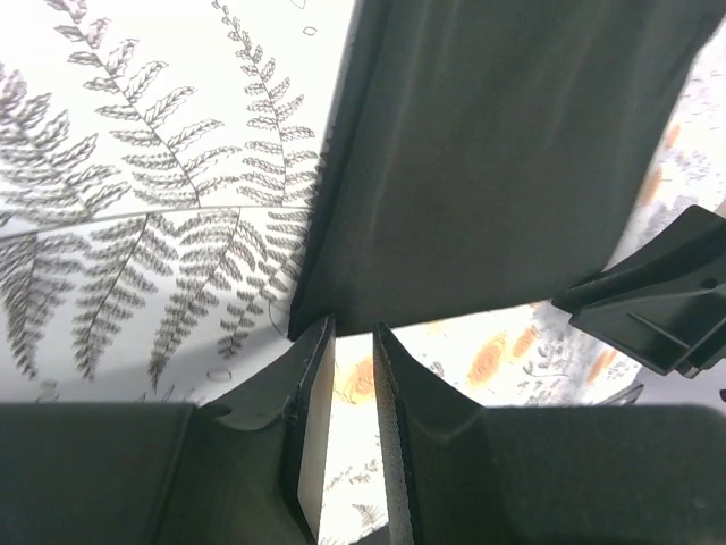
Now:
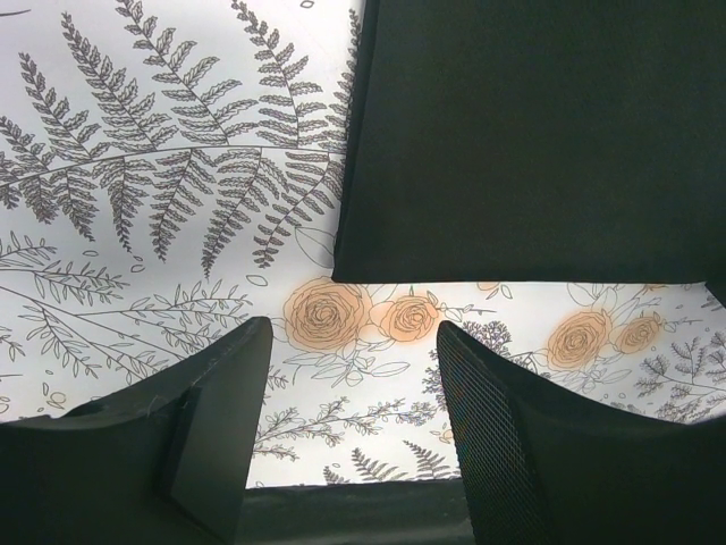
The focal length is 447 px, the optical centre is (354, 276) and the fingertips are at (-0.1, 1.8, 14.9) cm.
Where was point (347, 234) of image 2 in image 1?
[312, 285]
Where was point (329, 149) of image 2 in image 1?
[315, 205]
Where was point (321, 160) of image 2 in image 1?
[306, 219]
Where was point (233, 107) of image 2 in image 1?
[210, 155]
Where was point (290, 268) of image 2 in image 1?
[259, 352]
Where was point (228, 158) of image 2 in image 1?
[197, 224]
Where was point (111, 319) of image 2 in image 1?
out of view
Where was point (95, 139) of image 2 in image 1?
out of view
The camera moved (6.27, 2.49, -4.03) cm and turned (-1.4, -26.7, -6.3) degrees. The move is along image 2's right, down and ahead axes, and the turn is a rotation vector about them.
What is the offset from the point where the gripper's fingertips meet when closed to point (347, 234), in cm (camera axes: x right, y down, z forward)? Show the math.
Match in image 1: (312, 285)
Lens distortion: small
With the camera's turn undone = (312, 285) rotated by (1.4, 26.7, 6.3) degrees = (528, 281)
Disparity in x = 528 - 347 = 181 px
Pixels from centre = 528 - 354 = 174 px
Depth = (focal length × move right - pixels from centre × move ahead) / disparity = (447 × 6.27 - 174 × (-4.03)) / 181 = (2802.69 - (-701.22)) / 181 = 3503.91 / 181 = 19.4 cm
Right of the camera = (x - centre x) × depth / focal length = (347 - 354) × 19.4 / 447 = -0.3 cm
Down from the camera = (y - centre y) × depth / focal length = (234 - 276) × 19.4 / 447 = -1.8 cm
Offset = (right, down, depth) - fingertips = (-0.3, -1.8, 19.4) - (-0.1, 1.8, 14.9) = (-0.2, -3.6, 4.5) cm
Between the fingers? no
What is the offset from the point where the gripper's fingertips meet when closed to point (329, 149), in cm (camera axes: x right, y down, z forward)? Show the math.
Match in image 1: (315, 205)
Lens distortion: small
With the camera's turn undone = (315, 205) rotated by (1.4, 26.7, 6.3) degrees = (542, 196)
Disparity in x = 542 - 329 = 213 px
Pixels from centre = 542 - 354 = 188 px
Depth = (focal length × move right - pixels from centre × move ahead) / disparity = (447 × 6.27 - 188 × (-4.03)) / 213 = (2802.69 - (-757.64)) / 213 = 3560.33 / 213 = 16.7 cm
Right of the camera = (x - centre x) × depth / focal length = (329 - 354) × 16.7 / 447 = -0.9 cm
Down from the camera = (y - centre y) × depth / focal length = (149 - 276) × 16.7 / 447 = -4.7 cm
Offset = (right, down, depth) - fingertips = (-0.9, -4.7, 16.7) - (-0.1, 1.8, 14.9) = (-0.8, -6.5, 1.8) cm
Between the fingers? no
